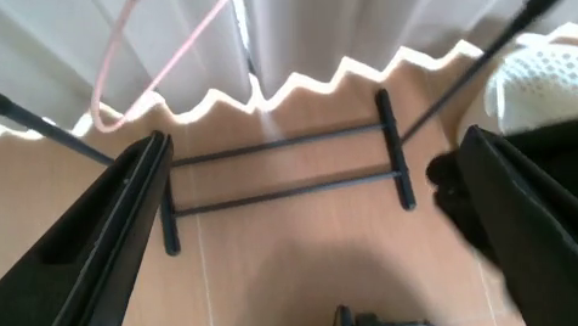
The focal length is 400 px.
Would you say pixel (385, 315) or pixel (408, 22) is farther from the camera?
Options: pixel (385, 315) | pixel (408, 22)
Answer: pixel (385, 315)
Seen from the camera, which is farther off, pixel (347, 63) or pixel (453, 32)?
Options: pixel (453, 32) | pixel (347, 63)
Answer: pixel (347, 63)
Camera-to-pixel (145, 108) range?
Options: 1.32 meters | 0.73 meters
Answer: 1.32 meters
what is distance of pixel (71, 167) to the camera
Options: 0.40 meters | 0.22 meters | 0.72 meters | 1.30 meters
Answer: 1.30 meters
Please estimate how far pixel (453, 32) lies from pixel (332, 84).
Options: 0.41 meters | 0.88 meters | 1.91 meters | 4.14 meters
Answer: 0.41 meters
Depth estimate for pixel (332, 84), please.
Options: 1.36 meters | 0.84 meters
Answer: 1.36 meters
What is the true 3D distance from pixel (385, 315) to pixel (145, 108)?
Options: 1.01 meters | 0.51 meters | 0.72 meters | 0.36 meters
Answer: 1.01 meters
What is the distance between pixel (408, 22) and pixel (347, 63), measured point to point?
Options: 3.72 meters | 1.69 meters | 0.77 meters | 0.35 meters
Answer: 0.35 meters
